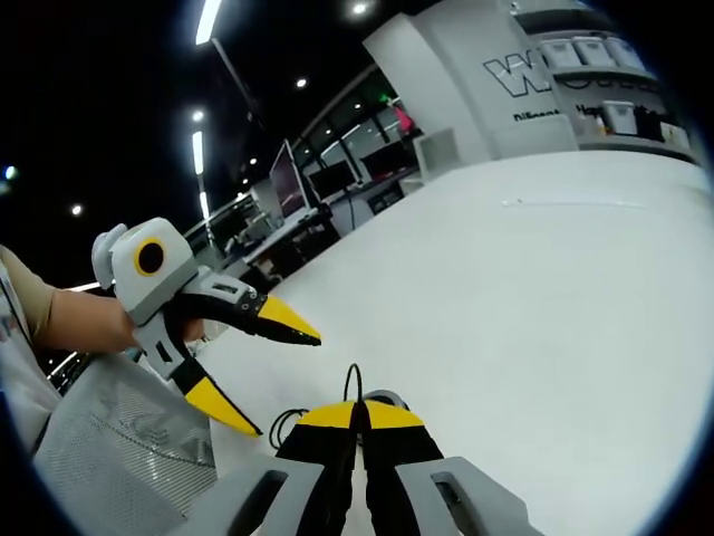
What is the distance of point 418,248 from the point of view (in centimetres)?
37.0

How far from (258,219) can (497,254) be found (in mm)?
3550

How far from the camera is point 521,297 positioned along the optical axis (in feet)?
0.59

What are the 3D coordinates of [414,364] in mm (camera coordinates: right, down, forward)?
(45, 67, 184)

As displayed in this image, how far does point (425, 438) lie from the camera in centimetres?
6.7

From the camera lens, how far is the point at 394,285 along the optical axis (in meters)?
0.31

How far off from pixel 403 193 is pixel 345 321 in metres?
1.94

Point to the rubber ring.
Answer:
[354,383]

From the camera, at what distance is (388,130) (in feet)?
9.19

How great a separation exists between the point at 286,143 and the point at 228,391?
2.117 ft

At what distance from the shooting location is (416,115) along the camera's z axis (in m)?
1.77

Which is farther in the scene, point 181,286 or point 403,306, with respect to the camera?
point 403,306

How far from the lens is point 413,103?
1.69m

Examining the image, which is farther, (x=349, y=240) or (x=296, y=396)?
(x=349, y=240)

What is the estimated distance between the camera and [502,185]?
45.3 centimetres

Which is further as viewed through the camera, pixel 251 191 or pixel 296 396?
pixel 251 191

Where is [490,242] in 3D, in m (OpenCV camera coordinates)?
(0.175, -0.054, 0.281)

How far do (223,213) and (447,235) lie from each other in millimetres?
4704
